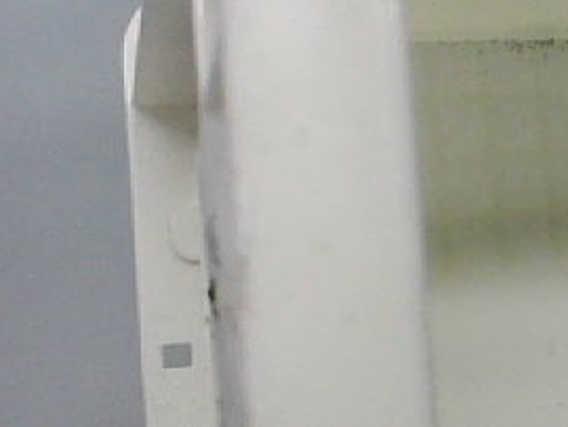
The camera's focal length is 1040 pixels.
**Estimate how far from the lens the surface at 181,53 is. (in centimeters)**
Roughly 26.9 cm

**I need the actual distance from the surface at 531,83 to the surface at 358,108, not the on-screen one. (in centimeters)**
Roughly 26.0 cm

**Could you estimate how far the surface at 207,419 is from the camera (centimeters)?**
Roughly 27.6 cm

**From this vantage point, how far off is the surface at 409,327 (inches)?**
Roughly 3.5 in

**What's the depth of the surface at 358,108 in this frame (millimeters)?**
Roughly 92 mm

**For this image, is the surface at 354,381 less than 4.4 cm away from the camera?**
No

